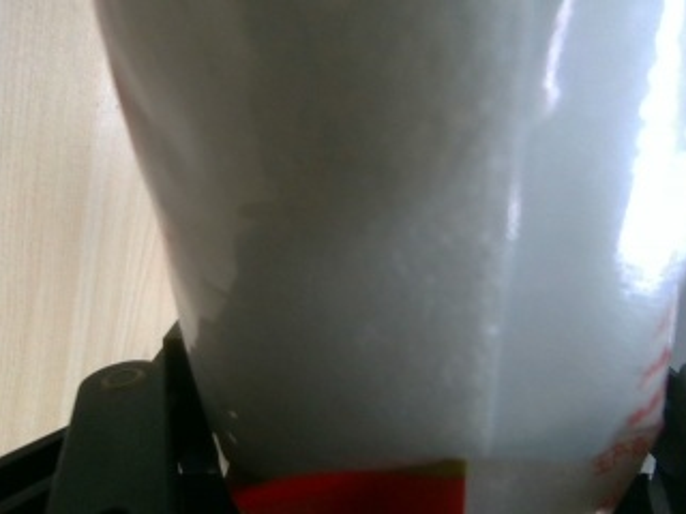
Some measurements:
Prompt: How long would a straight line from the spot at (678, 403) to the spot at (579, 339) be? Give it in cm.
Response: 2.2 cm.

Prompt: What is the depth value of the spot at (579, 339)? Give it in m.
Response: 0.061 m.

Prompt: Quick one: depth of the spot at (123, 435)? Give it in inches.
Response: 2.4 in.

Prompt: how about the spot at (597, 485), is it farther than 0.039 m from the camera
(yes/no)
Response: Yes.

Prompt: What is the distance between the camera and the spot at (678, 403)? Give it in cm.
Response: 6.7 cm.

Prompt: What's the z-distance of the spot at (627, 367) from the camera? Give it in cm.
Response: 6.4 cm.

